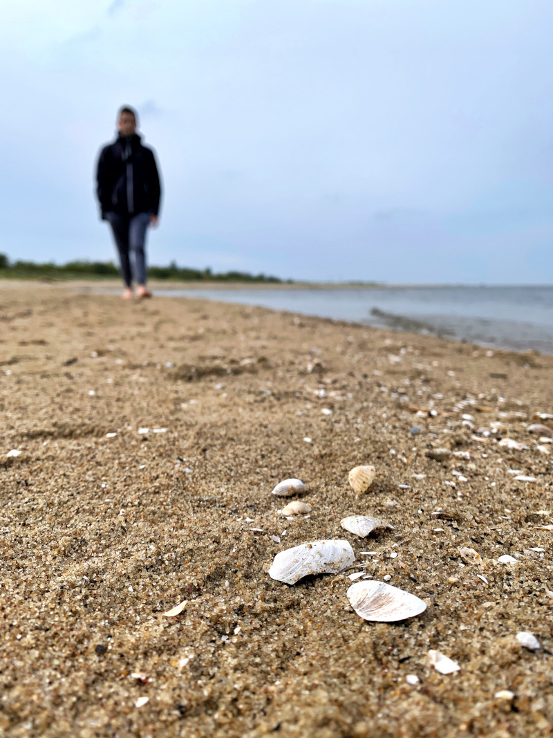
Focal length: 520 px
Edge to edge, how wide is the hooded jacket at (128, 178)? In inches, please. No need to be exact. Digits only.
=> 22
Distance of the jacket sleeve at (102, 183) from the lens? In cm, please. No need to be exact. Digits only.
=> 473
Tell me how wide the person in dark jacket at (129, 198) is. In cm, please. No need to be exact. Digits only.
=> 56
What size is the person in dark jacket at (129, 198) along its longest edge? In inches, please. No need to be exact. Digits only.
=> 67
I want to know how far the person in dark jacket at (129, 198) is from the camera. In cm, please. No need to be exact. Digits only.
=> 467
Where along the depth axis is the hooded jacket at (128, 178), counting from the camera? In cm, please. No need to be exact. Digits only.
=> 467
